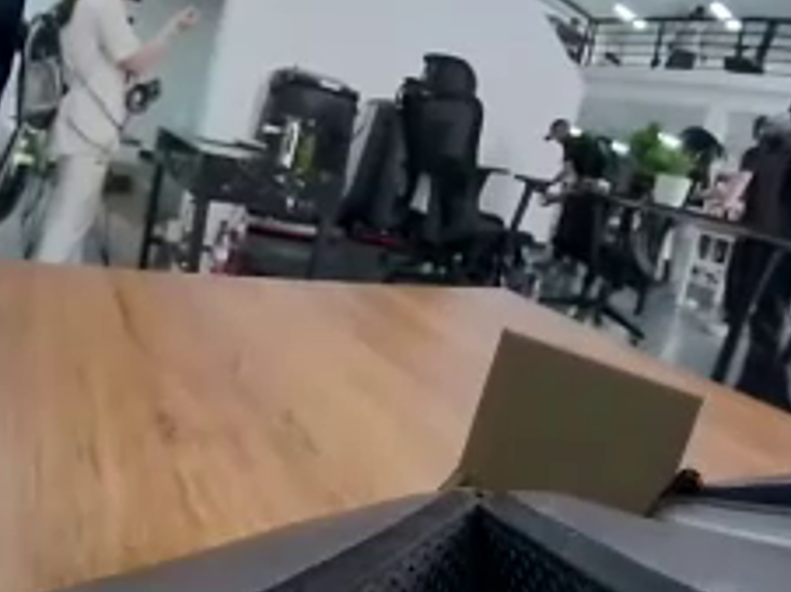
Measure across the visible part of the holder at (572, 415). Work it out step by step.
Actual size: about 7.7 cm
Edge pixels: (478, 408), (677, 465)
Size in the image = sqrt((677 - 478)^2 + (465 - 408)^2) = 207 px
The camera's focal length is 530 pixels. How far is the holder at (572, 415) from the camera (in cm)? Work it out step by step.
Distance from the camera = focal length * actual size / size in the image = 530 * 7.7 / 207 = 19.7 cm
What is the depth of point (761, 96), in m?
5.311
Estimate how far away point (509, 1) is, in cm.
461.3
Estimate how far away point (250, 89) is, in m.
2.662
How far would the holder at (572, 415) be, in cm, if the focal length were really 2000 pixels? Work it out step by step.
Distance from the camera = focal length * actual size / size in the image = 2000 * 7.7 / 207 = 74.4 cm
